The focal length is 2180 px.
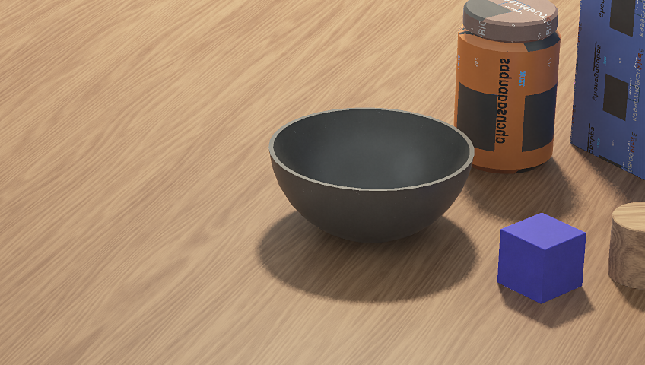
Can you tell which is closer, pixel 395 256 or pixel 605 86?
pixel 395 256

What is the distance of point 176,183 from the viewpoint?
1.516 metres

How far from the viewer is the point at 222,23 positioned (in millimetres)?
1803

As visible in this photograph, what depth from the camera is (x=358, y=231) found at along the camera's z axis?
4.620 ft

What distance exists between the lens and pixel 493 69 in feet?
4.936

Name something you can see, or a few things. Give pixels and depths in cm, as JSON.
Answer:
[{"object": "cube", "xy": [541, 258], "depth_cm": 135.2}, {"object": "jar", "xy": [507, 82], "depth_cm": 150.6}]

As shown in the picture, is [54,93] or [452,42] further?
[452,42]

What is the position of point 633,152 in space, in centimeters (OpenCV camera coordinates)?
(22.0, -2.1, 153.7)

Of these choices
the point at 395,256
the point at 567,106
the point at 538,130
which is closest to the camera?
the point at 395,256

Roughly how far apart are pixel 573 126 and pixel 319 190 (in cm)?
27.1

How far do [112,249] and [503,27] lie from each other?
0.309 meters

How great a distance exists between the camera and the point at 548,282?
4.466 ft

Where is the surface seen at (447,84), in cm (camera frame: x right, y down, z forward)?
(9.7, -7.7, 169.3)

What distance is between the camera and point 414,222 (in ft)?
4.619

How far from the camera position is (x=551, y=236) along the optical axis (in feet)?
4.475

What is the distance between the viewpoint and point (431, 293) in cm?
137.4

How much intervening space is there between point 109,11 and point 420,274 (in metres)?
0.531

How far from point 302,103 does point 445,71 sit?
132 millimetres
